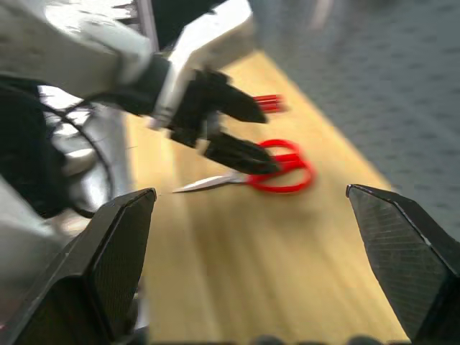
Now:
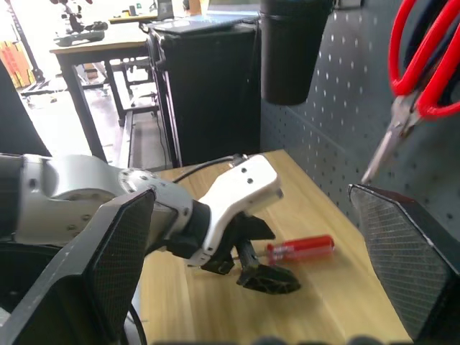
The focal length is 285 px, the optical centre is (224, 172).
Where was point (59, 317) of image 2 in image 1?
on the gripper
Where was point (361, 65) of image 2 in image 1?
out of view
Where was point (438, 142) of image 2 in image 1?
out of view
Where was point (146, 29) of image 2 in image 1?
out of view
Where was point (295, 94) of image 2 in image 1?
out of view
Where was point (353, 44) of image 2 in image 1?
out of view
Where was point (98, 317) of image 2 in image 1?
on the gripper
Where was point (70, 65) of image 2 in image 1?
out of view
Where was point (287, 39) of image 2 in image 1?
out of view
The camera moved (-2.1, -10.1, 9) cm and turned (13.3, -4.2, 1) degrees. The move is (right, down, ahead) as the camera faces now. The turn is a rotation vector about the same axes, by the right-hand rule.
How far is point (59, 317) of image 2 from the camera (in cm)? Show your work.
Same point in image 1: it moves with the camera, so can't triangulate
Estimated depth ≈ 5.8 cm
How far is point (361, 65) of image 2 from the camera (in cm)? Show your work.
Same point in image 1: out of view, so can't triangulate
Estimated depth ≈ 30.9 cm
